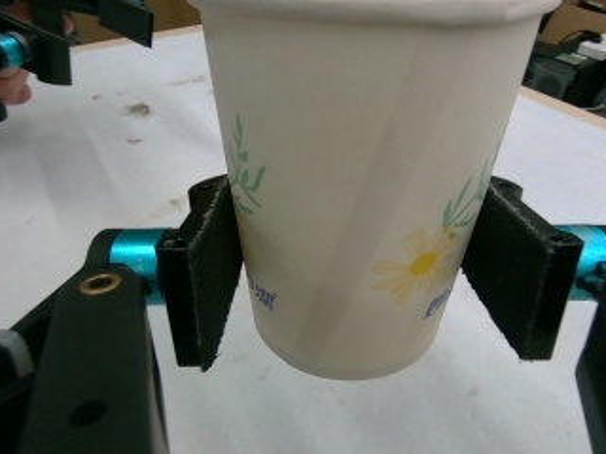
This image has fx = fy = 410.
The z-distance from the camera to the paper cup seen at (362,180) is 2.5in.
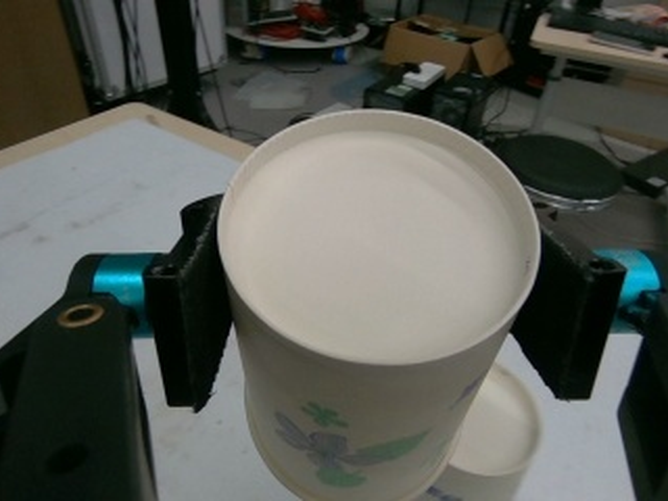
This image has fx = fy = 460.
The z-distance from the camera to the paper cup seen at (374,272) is 3.2in.
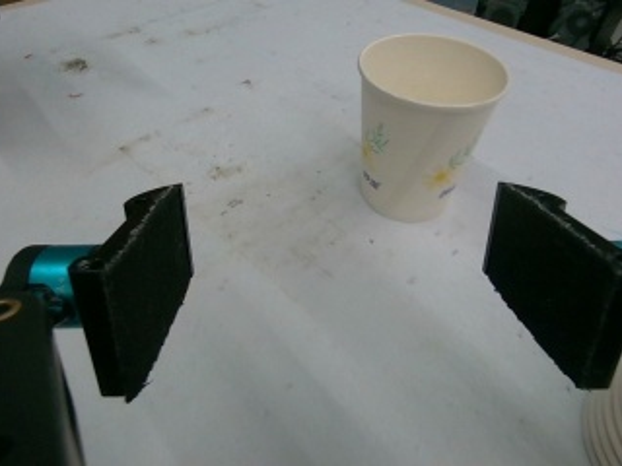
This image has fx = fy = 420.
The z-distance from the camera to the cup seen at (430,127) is 7.4in.
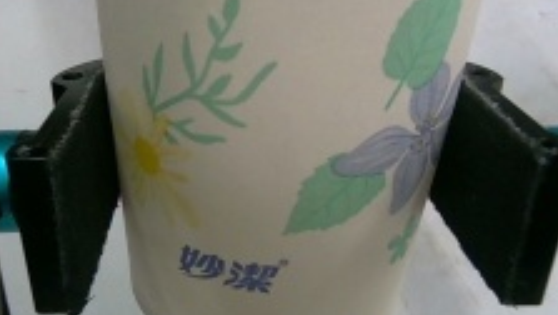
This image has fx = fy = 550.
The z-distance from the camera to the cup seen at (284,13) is 2.3in.
